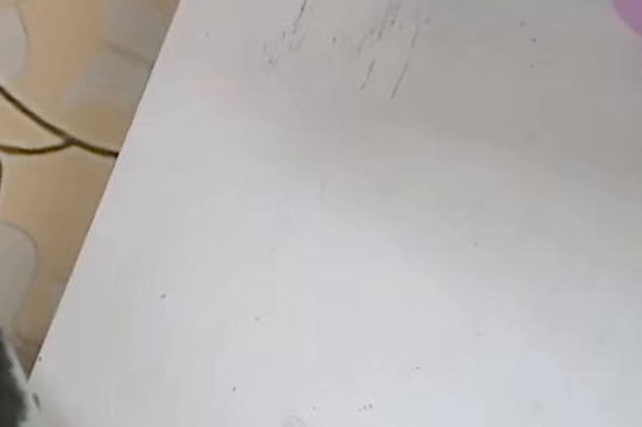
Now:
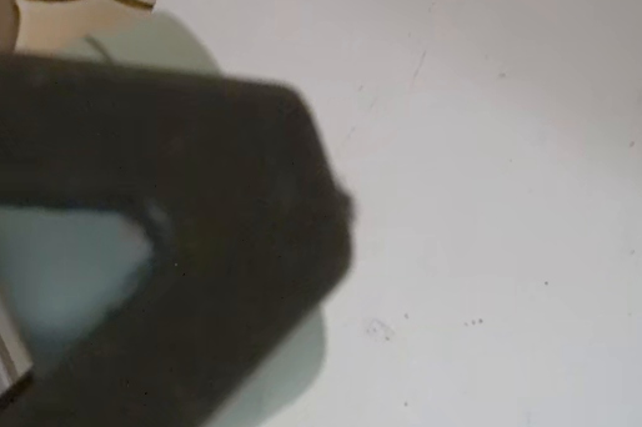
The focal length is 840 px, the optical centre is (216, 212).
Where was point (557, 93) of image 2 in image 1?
[419, 207]
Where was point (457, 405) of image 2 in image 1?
out of view
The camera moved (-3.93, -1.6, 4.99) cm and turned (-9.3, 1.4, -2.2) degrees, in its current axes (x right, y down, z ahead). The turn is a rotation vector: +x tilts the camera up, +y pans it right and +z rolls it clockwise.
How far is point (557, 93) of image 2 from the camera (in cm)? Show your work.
Match in image 1: (419, 207)
Lens distortion: small, but non-square pixels can throw off triangulation
Depth ≈ 27.4 cm
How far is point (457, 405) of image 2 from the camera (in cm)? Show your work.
Match in image 1: out of view, so can't triangulate
Depth ≈ 27.8 cm
